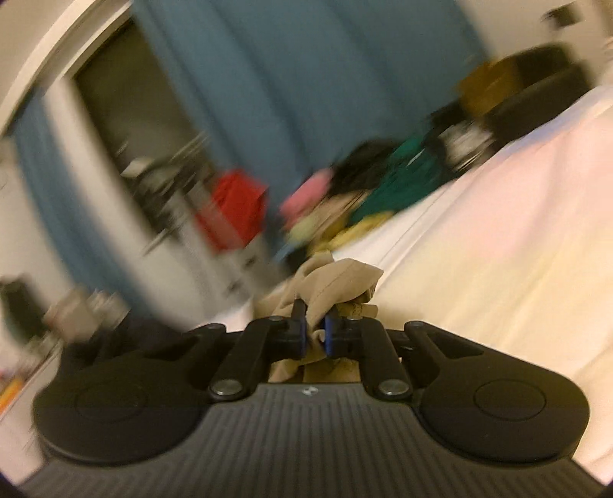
Estimate depth: pixel x=107, y=189.
(a) 1.39 m (b) 0.74 m (c) 0.39 m
Answer:
(a)
Estimate depth: pixel x=73, y=169.
(a) 0.74 m (b) 1.35 m
Answer:
(b)
Estimate depth: pixel x=508, y=344.
(a) 0.07 m (b) 0.15 m (c) 0.02 m (d) 0.04 m
Answer:
(b)
Estimate depth: pixel x=141, y=305.
(a) 1.61 m (b) 0.73 m
Answer:
(a)
Estimate depth: pixel x=403, y=76.
(a) 0.49 m (b) 1.02 m (c) 0.23 m
Answer:
(b)
Estimate depth: pixel x=101, y=84.
(a) 1.23 m (b) 2.18 m
Answer:
(a)
Estimate the distance between the camera and pixel x=207, y=197.
(a) 0.46 m (b) 0.97 m
Answer:
(b)
How far is pixel x=101, y=84 located from pixel x=403, y=76?
(a) 1.77 m (b) 0.99 m
Answer:
(a)
